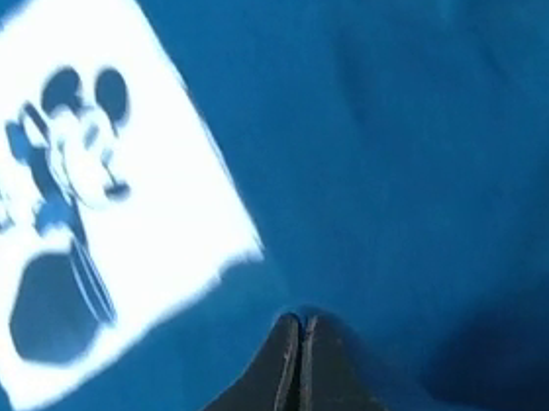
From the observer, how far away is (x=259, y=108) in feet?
1.039

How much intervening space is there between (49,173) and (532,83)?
237 mm

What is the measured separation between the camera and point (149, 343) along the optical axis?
35.1 cm

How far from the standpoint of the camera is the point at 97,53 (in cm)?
36.8

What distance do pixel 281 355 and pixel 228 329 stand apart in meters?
0.208

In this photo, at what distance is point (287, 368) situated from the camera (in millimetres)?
115

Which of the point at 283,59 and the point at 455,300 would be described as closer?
the point at 455,300

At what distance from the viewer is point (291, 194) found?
0.309m

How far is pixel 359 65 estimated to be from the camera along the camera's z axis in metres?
0.292

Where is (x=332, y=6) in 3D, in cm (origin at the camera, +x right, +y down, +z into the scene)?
(2.3, -7.6, 29.8)

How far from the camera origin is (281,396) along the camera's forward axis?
102 millimetres

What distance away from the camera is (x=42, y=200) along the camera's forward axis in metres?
0.390

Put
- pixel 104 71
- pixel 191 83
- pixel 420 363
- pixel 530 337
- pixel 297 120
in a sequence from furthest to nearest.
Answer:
1. pixel 104 71
2. pixel 191 83
3. pixel 297 120
4. pixel 420 363
5. pixel 530 337

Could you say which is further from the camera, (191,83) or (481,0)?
(191,83)

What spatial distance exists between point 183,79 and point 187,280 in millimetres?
88

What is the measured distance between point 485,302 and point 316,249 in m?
0.071

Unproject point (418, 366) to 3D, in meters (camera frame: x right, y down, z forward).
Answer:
(0.053, 0.059, 0.275)

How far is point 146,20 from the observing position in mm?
350

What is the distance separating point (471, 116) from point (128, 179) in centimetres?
16.4

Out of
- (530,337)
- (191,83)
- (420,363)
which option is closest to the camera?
(530,337)

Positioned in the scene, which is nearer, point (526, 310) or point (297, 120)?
point (526, 310)

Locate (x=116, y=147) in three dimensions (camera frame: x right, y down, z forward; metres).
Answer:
(-0.072, -0.026, 0.361)

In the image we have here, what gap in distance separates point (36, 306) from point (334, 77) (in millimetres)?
199
